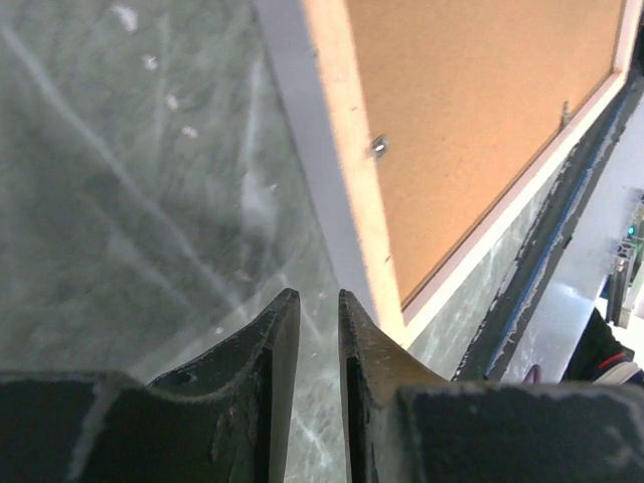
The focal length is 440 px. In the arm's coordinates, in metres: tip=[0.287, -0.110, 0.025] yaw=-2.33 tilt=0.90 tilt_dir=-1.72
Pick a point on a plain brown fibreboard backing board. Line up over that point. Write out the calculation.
Plain brown fibreboard backing board: pixel (474, 65)
Going straight down, the gripper lands at: (281, 275)
Error right in the picture ≈ 0.107 m
Error up in the picture ≈ 0.071 m
Picture right, in the arm's axes = (cos(yaw), sin(yaw)) = (cos(-2.33), sin(-2.33)) = (-0.688, -0.725)
Picture up, in the arm's axes = (-sin(yaw), cos(yaw)) = (0.725, -0.688)
Move = error right * picture right + error up * picture up = 0.107 * (-0.688, -0.725) + 0.071 * (0.725, -0.688) = (-0.022, -0.126) m
New position = tip + move = (0.287, -0.110) + (-0.022, -0.126) = (0.265, -0.236) m
Length of the move = sqrt((-0.022)^2 + (-0.126)^2) = 0.128 m
Already lined up (within 0.02 m)? 0.128 >= 0.02, so no
